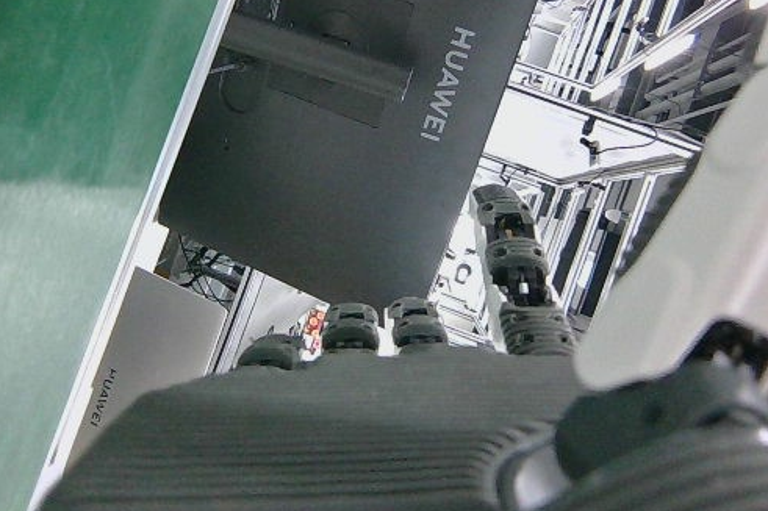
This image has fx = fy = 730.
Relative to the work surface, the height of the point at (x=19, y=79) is 0.0 inches.
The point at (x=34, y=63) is 0.0 inches above the work surface.
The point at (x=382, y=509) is 4.1 inches above the work surface.
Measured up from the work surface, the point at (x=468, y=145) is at 5.1 inches.
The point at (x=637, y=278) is 4.7 inches above the work surface.
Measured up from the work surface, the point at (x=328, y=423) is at 3.7 inches.
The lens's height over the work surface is 3.7 inches.
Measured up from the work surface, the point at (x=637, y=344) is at 4.8 inches.
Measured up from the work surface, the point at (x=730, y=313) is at 5.0 inches.
